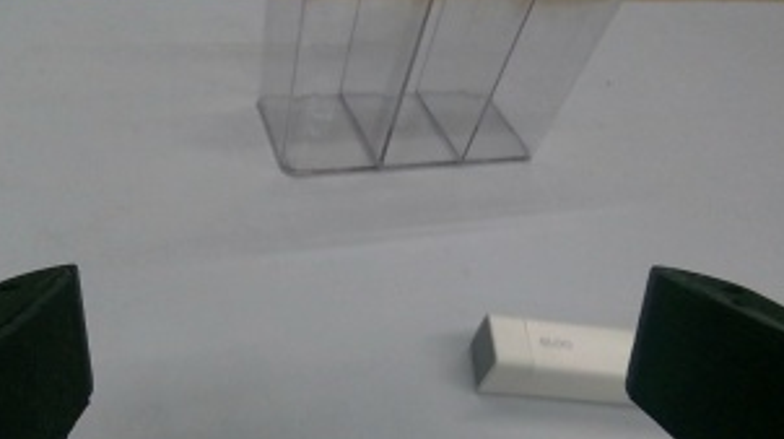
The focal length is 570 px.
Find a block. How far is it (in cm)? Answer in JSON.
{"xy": [549, 357], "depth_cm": 17.3}
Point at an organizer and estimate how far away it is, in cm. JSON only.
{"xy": [421, 74], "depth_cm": 22.1}
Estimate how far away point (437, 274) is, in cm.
21.7
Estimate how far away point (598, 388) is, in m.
0.18
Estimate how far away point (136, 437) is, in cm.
15.8
